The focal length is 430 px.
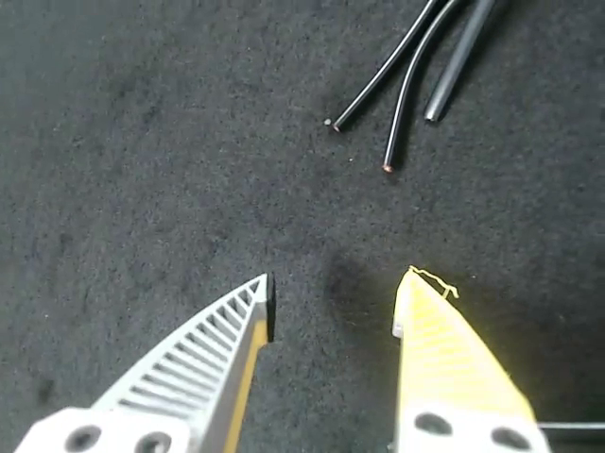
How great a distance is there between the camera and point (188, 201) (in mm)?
157

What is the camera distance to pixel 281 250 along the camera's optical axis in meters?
0.144

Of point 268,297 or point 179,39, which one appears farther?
point 179,39

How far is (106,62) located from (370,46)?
10.7cm

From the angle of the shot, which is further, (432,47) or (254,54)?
(254,54)

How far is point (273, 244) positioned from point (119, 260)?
2.51 inches

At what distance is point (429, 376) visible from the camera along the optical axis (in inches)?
3.43

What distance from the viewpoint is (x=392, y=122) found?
0.437 ft

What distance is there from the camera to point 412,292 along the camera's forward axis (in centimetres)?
11.3

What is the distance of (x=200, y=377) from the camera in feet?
0.281

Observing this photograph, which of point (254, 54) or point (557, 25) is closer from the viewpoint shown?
point (557, 25)

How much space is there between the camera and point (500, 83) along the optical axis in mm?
125

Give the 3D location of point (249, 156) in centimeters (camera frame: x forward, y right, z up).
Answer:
(15.0, -1.5, 2.3)

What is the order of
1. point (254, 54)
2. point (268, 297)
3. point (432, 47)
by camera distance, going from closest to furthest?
1. point (268, 297)
2. point (432, 47)
3. point (254, 54)

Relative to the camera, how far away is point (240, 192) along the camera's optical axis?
0.151m

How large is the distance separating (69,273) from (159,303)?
4.4 centimetres

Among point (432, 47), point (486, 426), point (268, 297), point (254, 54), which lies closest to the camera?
point (486, 426)

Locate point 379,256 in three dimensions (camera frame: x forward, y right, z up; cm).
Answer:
(13.3, 2.7, -1.1)

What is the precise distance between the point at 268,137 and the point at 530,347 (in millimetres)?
102

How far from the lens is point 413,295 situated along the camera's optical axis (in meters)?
0.111

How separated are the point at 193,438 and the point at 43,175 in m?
0.152

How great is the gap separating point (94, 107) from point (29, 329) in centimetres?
9.5

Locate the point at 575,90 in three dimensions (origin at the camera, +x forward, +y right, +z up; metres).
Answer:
(0.119, 0.078, 0.036)
